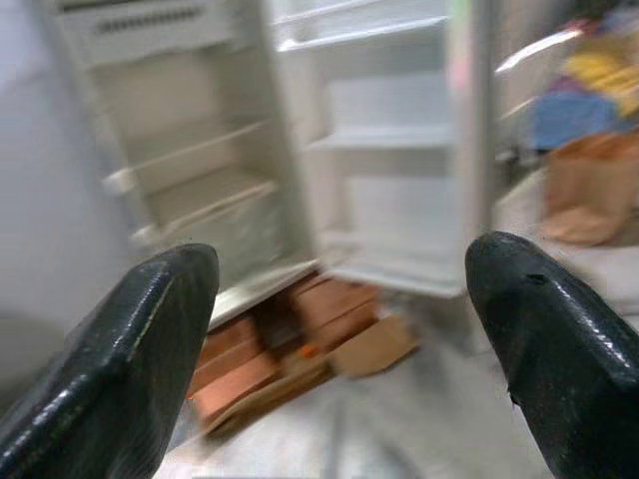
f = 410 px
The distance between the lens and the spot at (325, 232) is 97.7 centimetres.
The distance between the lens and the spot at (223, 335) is 103.1 centimetres.
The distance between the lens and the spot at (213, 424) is 96.5 centimetres.
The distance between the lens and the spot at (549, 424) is 7.1 centimetres.
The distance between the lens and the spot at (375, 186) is 90.3 centimetres.
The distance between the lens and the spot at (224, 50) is 104.3 centimetres.
